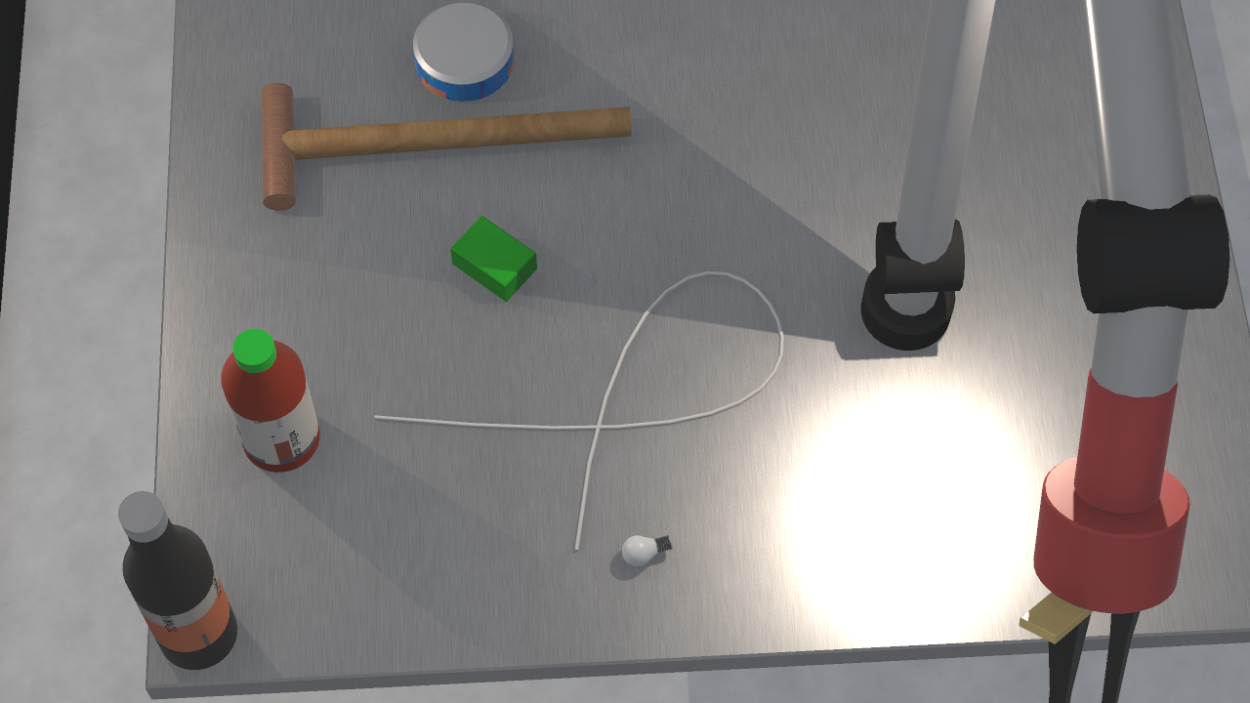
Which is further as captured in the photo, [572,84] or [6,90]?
[6,90]

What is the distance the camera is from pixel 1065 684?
46.97 inches

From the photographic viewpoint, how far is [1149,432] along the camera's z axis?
1.115 metres

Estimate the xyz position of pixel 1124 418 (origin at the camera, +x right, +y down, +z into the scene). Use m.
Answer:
(0.250, 0.034, 1.111)

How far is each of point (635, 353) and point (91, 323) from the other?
0.992 m

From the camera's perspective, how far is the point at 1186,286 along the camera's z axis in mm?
1063

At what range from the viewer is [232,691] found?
167.2cm

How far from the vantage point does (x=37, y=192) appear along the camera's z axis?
263.5 centimetres

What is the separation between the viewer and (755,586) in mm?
1693

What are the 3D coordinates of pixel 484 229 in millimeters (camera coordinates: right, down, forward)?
(-114, -99, 1803)

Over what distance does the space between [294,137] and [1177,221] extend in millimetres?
959

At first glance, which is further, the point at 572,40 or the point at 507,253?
the point at 572,40

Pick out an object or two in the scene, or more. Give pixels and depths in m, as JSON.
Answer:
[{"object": "bottle", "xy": [270, 402], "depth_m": 1.635}, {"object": "hammer", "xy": [409, 137], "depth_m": 1.849}]

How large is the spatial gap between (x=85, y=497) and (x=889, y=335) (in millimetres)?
1075

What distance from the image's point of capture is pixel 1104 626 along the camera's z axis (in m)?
1.681

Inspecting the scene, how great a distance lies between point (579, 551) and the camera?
1.705 meters

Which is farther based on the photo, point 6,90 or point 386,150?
point 6,90

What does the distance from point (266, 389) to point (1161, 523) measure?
73.1cm
